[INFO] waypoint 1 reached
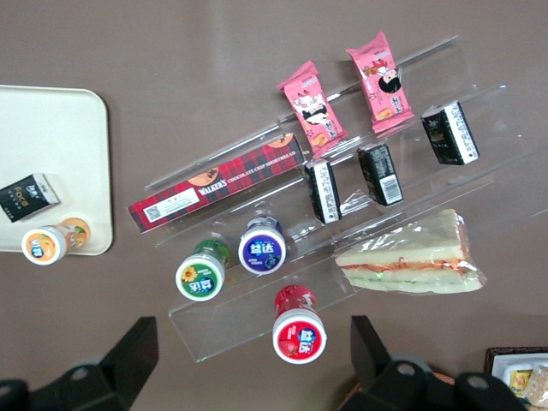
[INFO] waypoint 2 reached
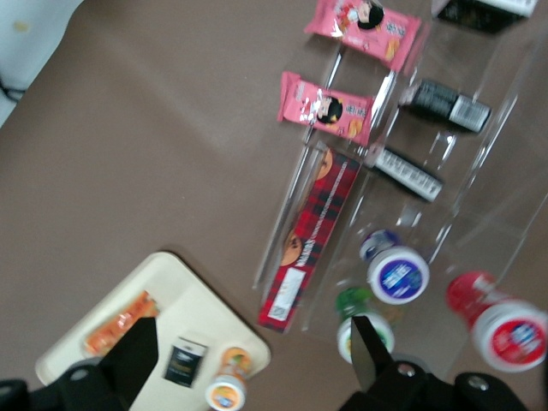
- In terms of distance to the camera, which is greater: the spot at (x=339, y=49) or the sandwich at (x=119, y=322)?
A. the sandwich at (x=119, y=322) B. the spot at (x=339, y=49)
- A
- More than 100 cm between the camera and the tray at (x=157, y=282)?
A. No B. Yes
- A
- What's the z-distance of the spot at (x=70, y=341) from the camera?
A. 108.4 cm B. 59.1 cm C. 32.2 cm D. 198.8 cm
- B
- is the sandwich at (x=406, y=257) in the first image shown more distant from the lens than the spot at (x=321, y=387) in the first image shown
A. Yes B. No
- B
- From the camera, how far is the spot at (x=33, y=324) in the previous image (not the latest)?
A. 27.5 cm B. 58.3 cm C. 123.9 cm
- B
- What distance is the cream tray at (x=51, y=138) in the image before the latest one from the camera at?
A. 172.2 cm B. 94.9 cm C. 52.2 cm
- C
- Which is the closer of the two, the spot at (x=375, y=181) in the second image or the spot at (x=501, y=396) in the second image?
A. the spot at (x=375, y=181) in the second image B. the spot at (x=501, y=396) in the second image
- B
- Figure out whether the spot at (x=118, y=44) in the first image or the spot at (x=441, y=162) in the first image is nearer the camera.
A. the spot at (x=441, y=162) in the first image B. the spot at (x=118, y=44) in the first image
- A
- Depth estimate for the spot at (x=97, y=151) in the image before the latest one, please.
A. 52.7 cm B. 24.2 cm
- A
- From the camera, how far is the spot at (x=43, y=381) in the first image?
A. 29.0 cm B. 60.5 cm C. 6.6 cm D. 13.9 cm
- B
